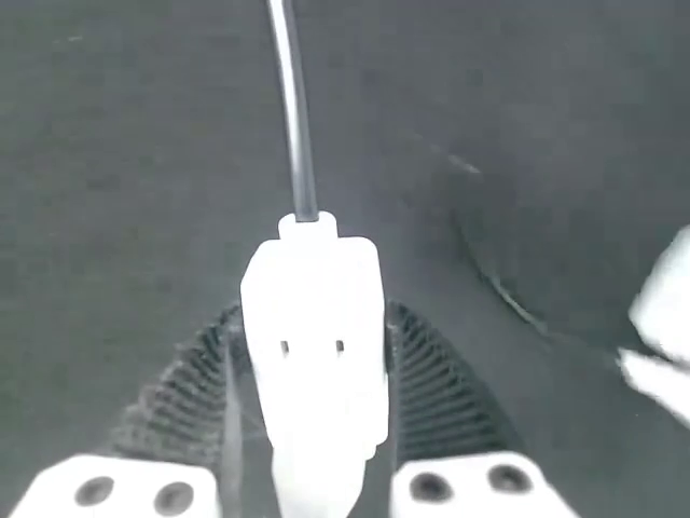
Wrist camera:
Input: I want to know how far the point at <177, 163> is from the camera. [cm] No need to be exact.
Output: Looks like 19 centimeters.
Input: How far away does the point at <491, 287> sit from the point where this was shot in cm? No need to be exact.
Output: It's 21 centimeters away.
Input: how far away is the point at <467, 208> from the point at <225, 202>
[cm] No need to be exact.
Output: Roughly 10 centimeters in a straight line.
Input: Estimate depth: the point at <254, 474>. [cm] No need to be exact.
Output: Roughly 23 centimeters from the viewpoint.
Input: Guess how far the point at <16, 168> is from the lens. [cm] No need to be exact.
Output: It's about 19 centimeters away.
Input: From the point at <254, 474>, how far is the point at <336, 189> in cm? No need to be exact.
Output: About 14 centimeters.
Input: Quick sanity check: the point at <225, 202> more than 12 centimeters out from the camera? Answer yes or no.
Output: yes
